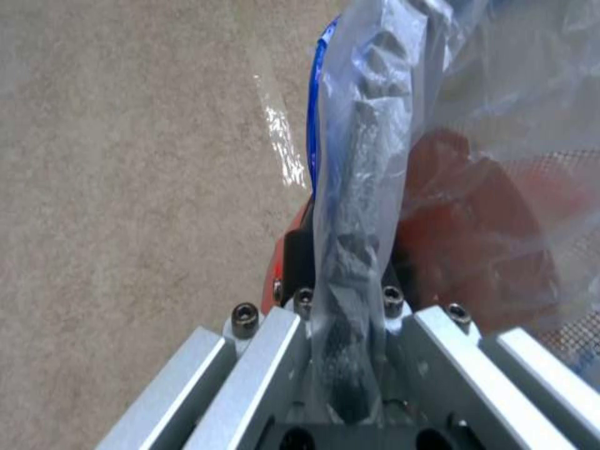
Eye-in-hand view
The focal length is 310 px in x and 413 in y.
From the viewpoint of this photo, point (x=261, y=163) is 51cm away.
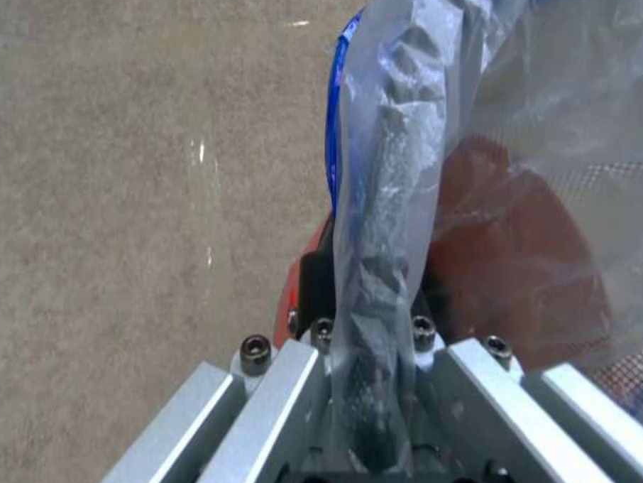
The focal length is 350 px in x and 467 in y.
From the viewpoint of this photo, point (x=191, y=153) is 48cm away.
